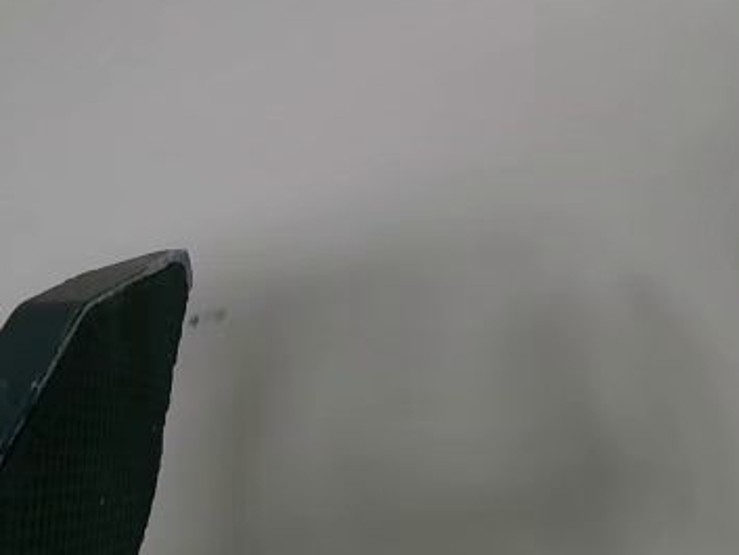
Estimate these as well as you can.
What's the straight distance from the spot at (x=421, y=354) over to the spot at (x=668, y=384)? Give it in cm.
4.9 cm
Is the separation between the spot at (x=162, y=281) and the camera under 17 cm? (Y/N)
Y
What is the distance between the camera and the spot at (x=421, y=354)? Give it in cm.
17.4 cm
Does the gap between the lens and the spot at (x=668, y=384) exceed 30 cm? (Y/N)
N
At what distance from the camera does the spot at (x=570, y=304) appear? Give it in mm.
170 mm
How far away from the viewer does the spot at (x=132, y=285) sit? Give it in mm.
88 mm
